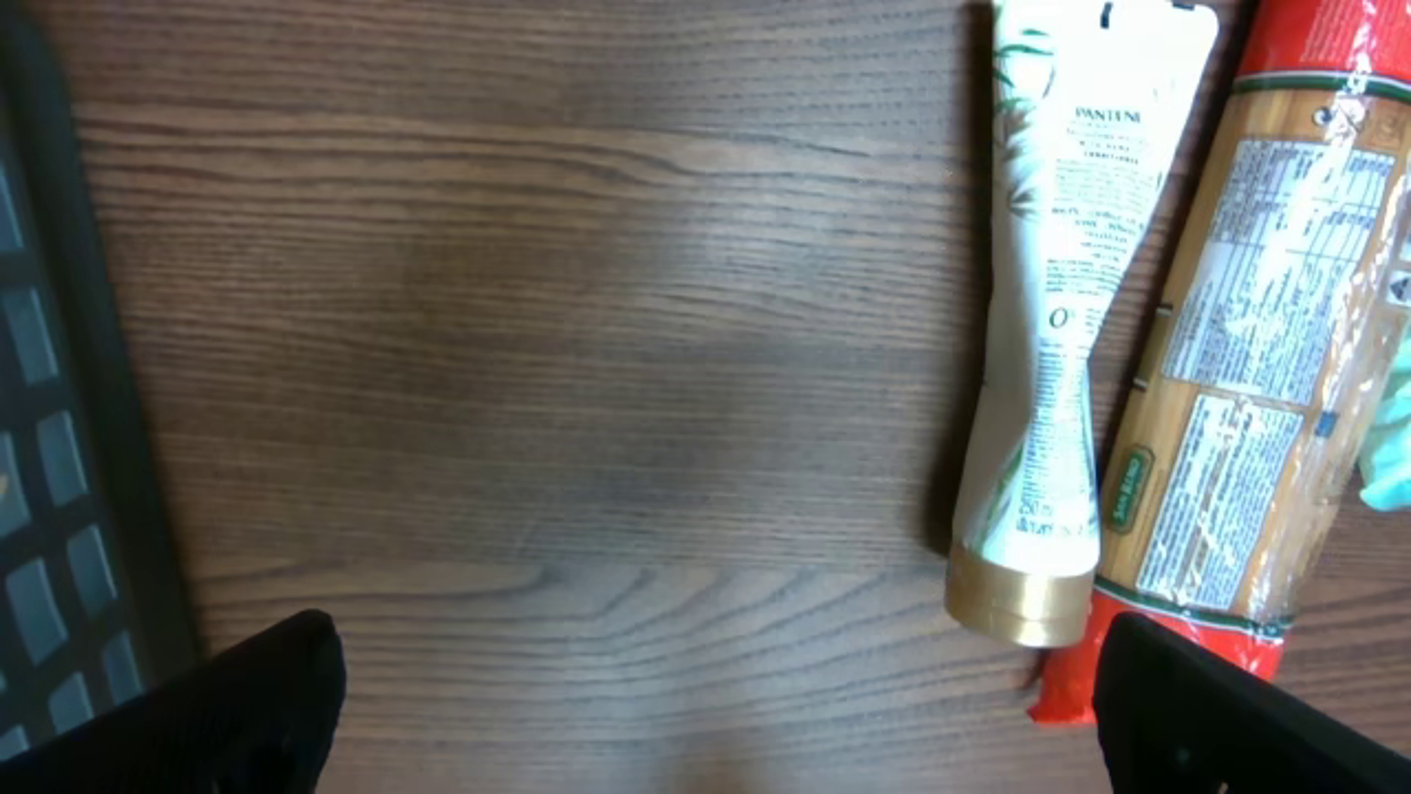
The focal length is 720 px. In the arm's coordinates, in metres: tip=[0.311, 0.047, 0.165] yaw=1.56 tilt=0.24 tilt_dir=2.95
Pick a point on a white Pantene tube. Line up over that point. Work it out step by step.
White Pantene tube: pixel (1099, 62)
Where the gripper would land: (686, 389)
Error right in the image ≈ 0.128 m
Error up in the image ≈ 0.108 m
Image right, in the arm's axes = (cos(yaw), sin(yaw)) = (cos(1.56), sin(1.56)) = (0.011, 1.000)
Image up, in the arm's axes = (-sin(yaw), cos(yaw)) = (-1.000, 0.011)
Move = error right × image right + error up × image up = 0.128 × (0.011, 1.000) + 0.108 × (-1.000, 0.011) = (-0.107, 0.129) m
New position = tip + move = (0.311, 0.047) + (-0.107, 0.129) = (0.204, 0.176) m
Length of the move = √((-0.107)² + 0.129²) = 0.168 m
Lined up to begin with (within 0.02 m)? 0.168 ≥ 0.02, so no
